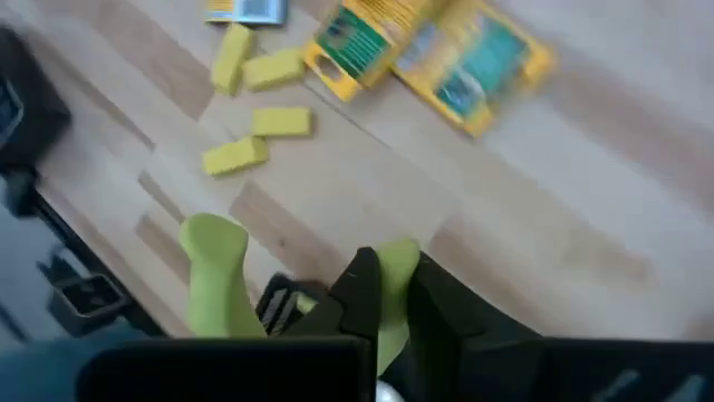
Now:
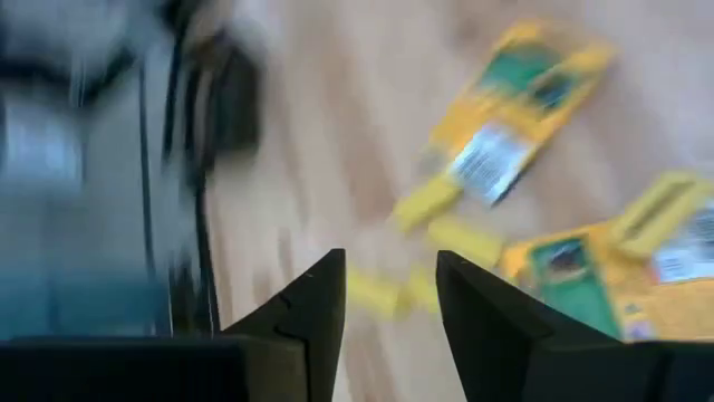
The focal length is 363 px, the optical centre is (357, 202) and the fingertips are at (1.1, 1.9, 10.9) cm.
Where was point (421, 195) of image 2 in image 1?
[225, 53]
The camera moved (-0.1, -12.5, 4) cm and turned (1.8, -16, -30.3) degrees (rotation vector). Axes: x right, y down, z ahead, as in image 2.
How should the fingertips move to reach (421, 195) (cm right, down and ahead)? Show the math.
Same point in image 1: (225, 53)
Lens distortion: small
Corrected for the turn = (225, 53) rotated by (-1.8, 16, 30.3) degrees = (413, 51)
Shift in y = 51 - 195 = -144 px
Pixels from centre = 51 - 202 = -151 px
Depth = (focal length * move down - pixels from centre * move ahead) / shift = (363 * (-12.5) - (-151) * 4) / (-144) = (-4537.5 - (-604)) / (-144) = -3933.5 / (-144) = 27.3 cm
Right of the camera = (x - centre x) * depth / focal length = (421 - 357) * 27.3 / 363 = 4.8 cm
Down from the camera = (y - centre y) * depth / focal length = (195 - 202) * 27.3 / 363 = -0.5 cm
Offset = (right, down, depth) - fingertips = (4.8, -0.5, 27.3) - (1.1, 1.9, 10.9) = (3.7, -2.4, 16.4) cm
If I closed now, would that point be between the fingertips? no
